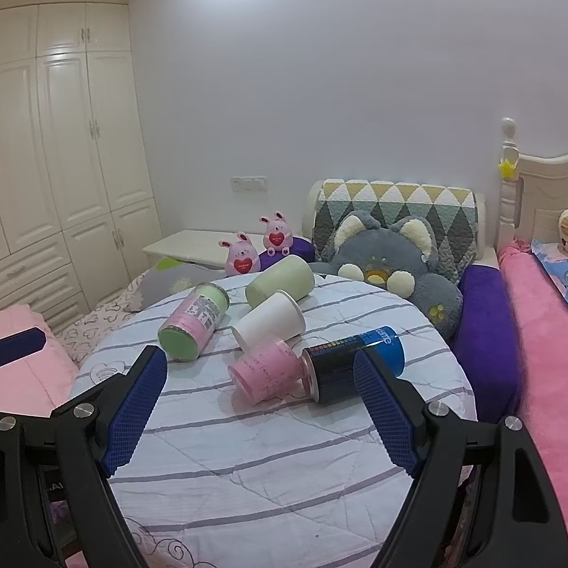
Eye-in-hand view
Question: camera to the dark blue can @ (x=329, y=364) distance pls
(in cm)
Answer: about 29.1 centimetres

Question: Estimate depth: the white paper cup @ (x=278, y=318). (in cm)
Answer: about 39.2 centimetres

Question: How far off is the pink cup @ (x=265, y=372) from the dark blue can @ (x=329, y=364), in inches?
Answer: about 2.7 inches

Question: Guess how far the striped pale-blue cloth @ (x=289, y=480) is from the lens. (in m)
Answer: about 0.222 metres

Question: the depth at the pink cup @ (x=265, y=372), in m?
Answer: about 0.307 metres

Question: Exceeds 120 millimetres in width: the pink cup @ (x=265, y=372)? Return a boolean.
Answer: false

